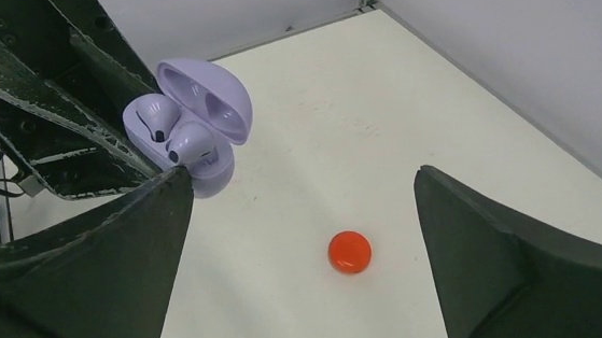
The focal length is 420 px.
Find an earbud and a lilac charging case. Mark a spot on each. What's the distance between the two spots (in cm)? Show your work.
Earbud: pixel (157, 111), depth ≈ 15.4 cm
Lilac charging case: pixel (210, 95), depth ≈ 15.7 cm
Difference across the image ≈ 2.0 cm
Depth difference = 15.7 - 15.4 = 0.3 cm
Total distance = sqrt(difference across the image^2 + depth difference^2) = sqrt(2.0^2 + 0.3^2) = 2.0 cm
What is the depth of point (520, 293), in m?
0.078
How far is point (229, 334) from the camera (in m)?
0.423
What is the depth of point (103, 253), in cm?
8.5
